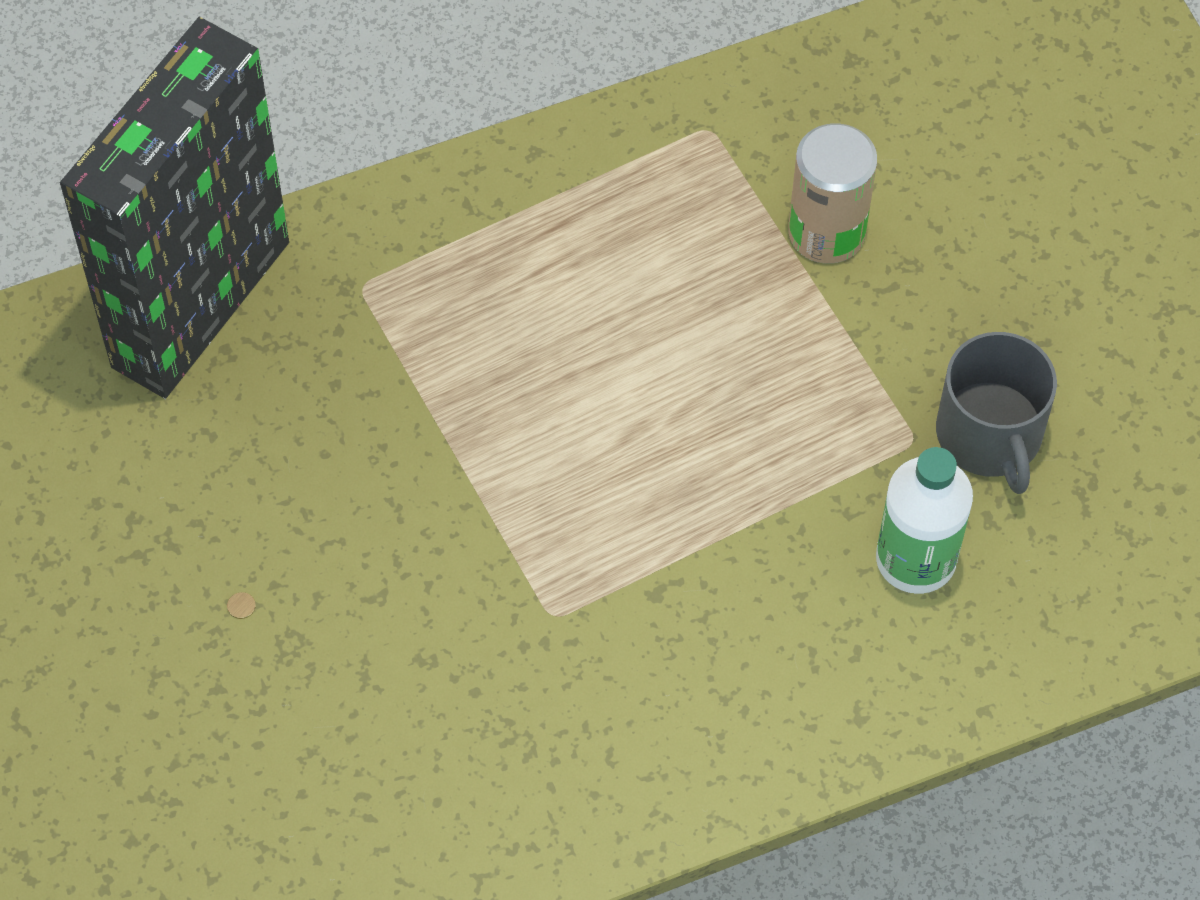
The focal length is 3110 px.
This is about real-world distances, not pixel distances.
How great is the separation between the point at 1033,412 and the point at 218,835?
2.453 ft

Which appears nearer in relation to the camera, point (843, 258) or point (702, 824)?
point (702, 824)

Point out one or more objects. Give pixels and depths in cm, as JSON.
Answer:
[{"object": "mug", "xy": [996, 406], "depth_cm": 256.4}, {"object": "can", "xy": [832, 193], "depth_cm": 252.8}]

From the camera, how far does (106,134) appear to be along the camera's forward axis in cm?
234.4

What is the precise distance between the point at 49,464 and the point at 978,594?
0.761 meters

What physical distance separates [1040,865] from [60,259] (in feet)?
4.171

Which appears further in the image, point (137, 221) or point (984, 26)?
point (984, 26)

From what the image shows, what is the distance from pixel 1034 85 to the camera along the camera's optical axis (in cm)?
271.5

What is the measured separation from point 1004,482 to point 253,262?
647mm

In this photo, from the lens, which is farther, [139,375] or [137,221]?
[139,375]

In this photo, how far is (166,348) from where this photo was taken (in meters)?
2.515

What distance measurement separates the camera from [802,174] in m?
2.533

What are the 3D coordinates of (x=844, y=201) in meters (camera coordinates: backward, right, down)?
(-2.539, 0.200, -0.203)

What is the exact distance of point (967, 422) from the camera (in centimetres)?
247.7

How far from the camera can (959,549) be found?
245.7cm

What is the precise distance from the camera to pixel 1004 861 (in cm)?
316.3

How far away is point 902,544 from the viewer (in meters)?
2.424

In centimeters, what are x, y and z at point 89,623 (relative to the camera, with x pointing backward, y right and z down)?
(-247.4, -40.6, 13.8)
